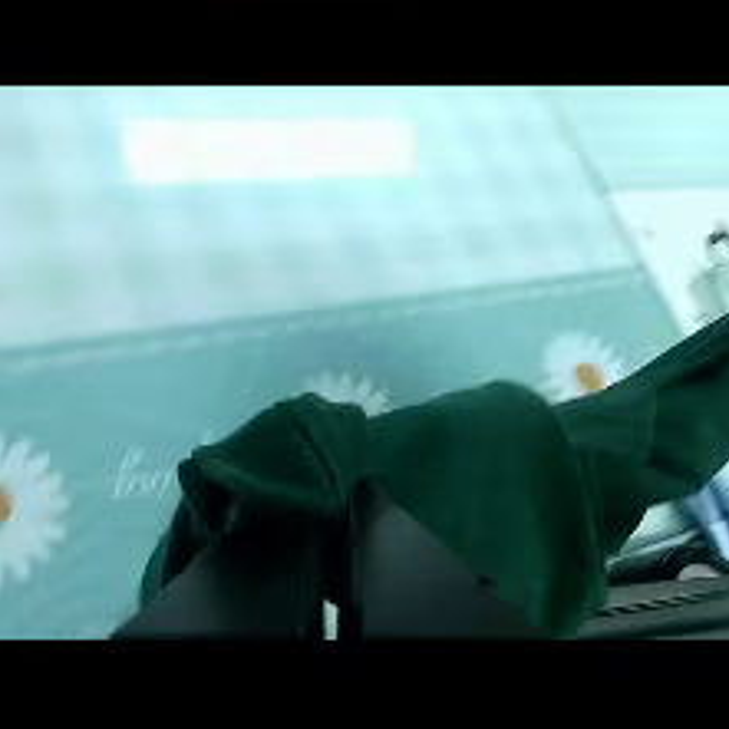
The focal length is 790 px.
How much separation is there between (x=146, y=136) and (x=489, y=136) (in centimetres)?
42.7

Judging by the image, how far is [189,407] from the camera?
658 millimetres

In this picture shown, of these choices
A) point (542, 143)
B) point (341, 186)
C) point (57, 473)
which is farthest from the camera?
point (542, 143)

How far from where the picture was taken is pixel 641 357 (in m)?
0.927

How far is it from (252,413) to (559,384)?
0.351m

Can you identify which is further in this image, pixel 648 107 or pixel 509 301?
pixel 648 107

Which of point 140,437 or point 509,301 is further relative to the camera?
point 509,301

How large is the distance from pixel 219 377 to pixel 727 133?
3.022 feet

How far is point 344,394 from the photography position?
2.397 feet

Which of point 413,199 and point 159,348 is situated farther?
point 413,199

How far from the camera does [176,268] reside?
2.327ft

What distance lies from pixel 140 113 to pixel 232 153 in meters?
0.095

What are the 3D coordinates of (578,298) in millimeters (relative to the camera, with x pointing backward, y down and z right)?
(-922, -76, 247)

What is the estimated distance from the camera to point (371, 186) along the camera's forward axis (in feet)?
2.807

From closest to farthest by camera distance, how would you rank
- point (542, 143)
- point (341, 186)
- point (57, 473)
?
point (57, 473), point (341, 186), point (542, 143)

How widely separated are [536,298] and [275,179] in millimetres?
316

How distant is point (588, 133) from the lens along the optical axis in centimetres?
106.4

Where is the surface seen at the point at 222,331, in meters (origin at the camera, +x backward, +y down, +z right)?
(-0.703, -0.029, -0.126)

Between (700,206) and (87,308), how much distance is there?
838 millimetres

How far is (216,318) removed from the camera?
706 millimetres

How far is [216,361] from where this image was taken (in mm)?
688

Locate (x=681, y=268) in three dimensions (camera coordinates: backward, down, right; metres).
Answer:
(-1.027, -0.122, 0.404)

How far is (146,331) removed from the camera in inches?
26.42
